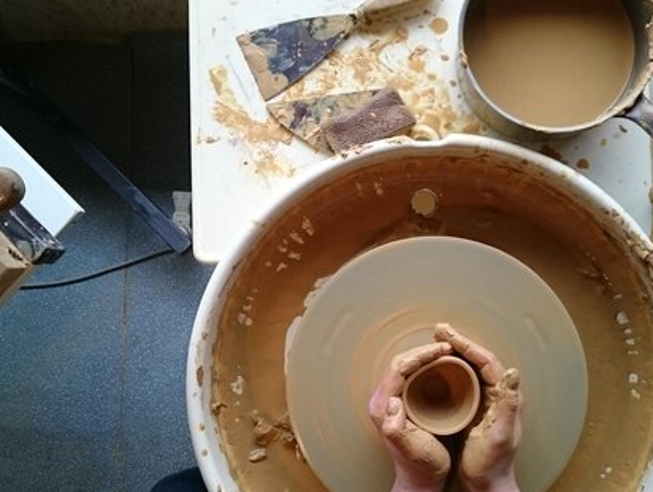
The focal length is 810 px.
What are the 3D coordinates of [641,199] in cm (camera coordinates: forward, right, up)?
(104, 41, 6)

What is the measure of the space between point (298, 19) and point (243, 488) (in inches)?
24.4

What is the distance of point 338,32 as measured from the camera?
1057 mm

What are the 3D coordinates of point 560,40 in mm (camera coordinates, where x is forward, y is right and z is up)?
(1012, 293, 257)

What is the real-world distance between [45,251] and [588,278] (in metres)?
0.71

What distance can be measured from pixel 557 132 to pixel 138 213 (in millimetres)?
956

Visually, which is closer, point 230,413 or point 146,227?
point 230,413

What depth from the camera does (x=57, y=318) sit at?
5.54ft

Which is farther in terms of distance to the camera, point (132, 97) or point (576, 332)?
point (132, 97)

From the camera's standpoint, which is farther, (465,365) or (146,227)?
(146,227)

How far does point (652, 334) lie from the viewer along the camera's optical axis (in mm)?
1051

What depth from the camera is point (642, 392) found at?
3.51 ft

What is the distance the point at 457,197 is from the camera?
112 centimetres

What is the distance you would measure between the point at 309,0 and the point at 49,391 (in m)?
1.02

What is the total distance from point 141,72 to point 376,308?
91 centimetres

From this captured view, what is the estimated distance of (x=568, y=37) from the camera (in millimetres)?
1010

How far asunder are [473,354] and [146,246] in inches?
35.0

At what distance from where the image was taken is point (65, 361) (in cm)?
168

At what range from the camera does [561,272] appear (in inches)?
44.0

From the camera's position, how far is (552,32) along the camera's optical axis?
1013 millimetres

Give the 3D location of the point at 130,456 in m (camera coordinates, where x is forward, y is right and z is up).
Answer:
(1.64, -0.40, -0.43)
